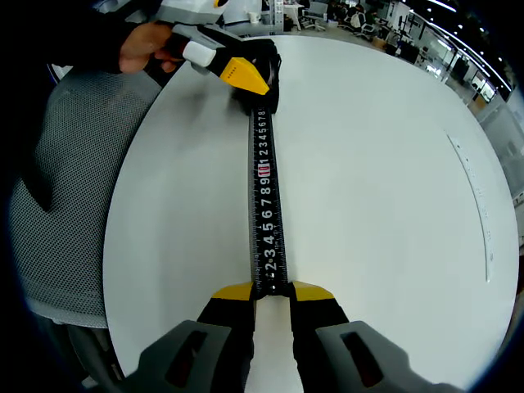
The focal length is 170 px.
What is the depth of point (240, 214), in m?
0.149
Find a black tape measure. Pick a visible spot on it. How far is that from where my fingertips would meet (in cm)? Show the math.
Where the fingertips would meet: at (273, 281), depth ≈ 12.5 cm
Black tape measure: at (268, 249), depth ≈ 11.8 cm
Forward = object depth − fingertip depth = 11.8 − 12.5 = -0.7 cm
Right of the fingertips ≈ -0.4 cm
Down from the fingertips ≈ -2.9 cm
Total distance = √(forward² + right² + down²) = √((-0.7)² + (-0.4)² + (-2.9)²) = 3.0 cm
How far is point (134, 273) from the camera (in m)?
0.129
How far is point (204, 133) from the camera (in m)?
0.189
